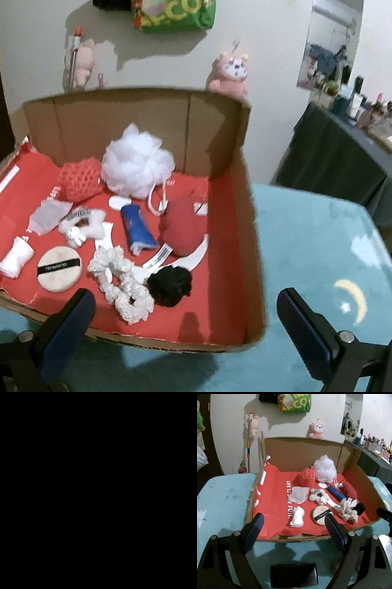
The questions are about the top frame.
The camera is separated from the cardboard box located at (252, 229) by 18.8 centimeters.
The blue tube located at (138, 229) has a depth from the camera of 24.3 centimeters.
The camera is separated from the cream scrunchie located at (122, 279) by 20.2 centimeters.
